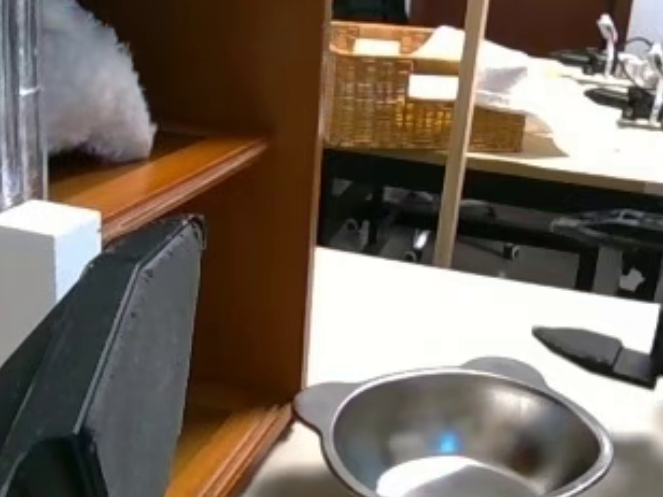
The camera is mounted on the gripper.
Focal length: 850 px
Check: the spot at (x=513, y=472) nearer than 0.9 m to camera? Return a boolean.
True
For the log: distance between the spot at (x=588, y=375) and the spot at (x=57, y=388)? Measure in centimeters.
50.5 cm.
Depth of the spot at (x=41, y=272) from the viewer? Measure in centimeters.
19.4 cm.
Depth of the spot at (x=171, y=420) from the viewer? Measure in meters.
0.096 m.
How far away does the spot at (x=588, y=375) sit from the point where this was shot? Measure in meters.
0.539 m.
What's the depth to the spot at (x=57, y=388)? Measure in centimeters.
7.4 cm.
